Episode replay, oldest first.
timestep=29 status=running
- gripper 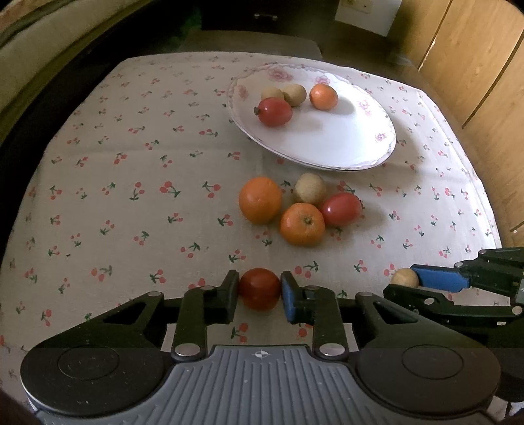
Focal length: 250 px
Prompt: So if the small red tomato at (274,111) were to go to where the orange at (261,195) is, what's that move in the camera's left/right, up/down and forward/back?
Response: left: 1.3 centimetres, down: 9.0 centimetres and back: 4.7 centimetres

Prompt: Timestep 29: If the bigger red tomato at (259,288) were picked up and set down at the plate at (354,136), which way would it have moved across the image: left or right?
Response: right

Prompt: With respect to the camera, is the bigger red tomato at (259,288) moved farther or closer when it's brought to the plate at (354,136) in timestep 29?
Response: farther

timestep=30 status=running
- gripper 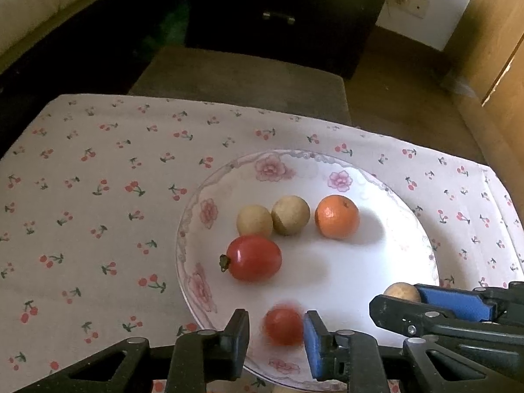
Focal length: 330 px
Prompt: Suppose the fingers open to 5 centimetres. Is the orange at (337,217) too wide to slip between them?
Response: no

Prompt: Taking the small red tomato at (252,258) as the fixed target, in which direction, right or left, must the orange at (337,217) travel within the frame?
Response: left

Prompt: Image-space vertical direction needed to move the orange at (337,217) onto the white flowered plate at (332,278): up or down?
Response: down

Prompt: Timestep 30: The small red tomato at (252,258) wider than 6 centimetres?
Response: no

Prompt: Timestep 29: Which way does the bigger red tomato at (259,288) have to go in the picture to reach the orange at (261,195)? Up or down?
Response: up

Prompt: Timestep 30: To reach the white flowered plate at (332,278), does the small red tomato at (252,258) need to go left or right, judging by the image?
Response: right

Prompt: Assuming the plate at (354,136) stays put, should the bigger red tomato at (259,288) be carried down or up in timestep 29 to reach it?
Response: up

